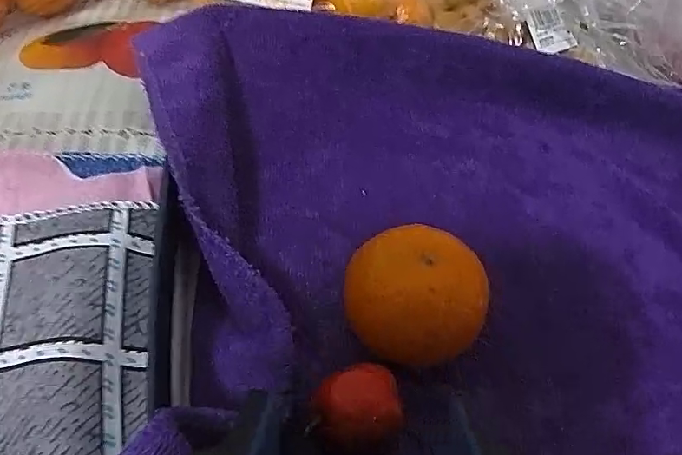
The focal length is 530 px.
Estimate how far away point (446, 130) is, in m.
0.225
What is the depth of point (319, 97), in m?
0.205
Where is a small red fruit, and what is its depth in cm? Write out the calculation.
Position in the image: (356, 405)
Opposite edges: (316, 419), (399, 396)
Span in pixels = √((399 - 316)² + (419 - 396)²) = 86 px
True span ≈ 2.2 cm
Depth = focal length × true span / span in pixels = 530 × 2.2 / 86 = 13.6 cm
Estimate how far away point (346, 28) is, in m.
0.204
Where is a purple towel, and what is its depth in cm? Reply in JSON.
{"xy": [606, 201], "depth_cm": 23.0}
